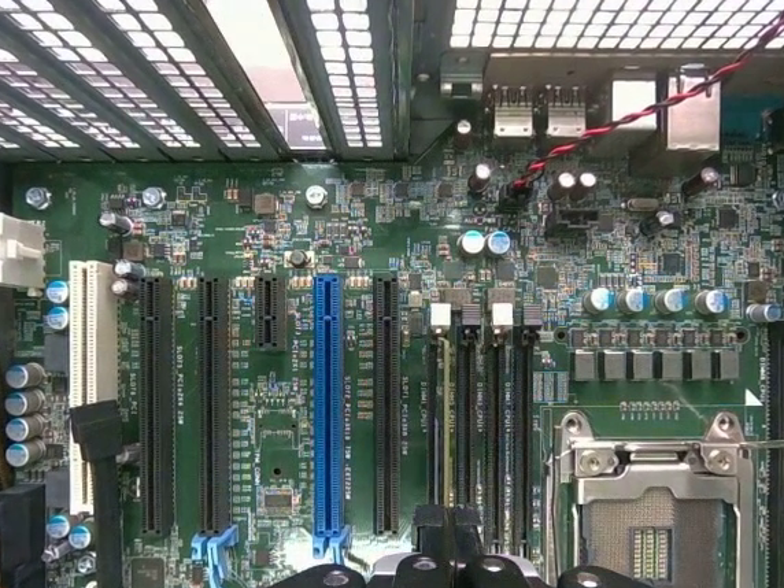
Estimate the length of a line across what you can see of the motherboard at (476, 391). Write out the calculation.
Real size ≈ 27.0 cm
Edge pixels: (40, 410), (772, 379)
Size in the image = √((772 − 40)² + (410 − 379)²) = 733 px
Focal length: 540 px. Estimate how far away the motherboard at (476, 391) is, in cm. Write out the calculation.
Depth = focal length × real size / size in the image = 540 × 27.0 / 733 = 19.9 cm
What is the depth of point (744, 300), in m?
0.20
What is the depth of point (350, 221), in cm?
19.7
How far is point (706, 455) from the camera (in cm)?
19.3
